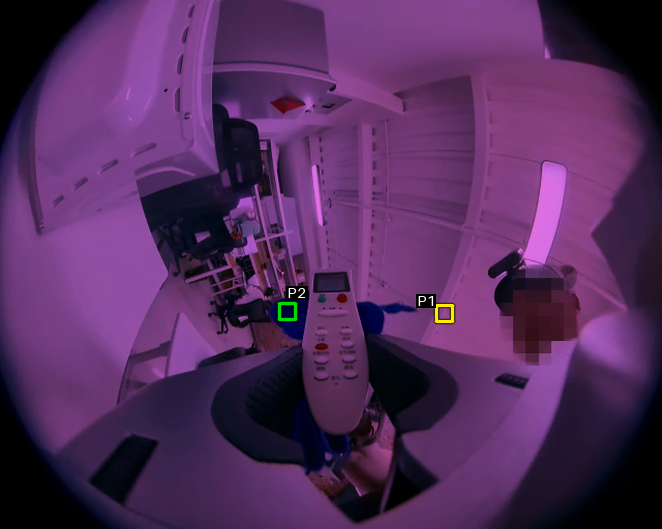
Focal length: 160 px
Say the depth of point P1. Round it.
1.7 metres
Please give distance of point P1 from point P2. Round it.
2.2 metres
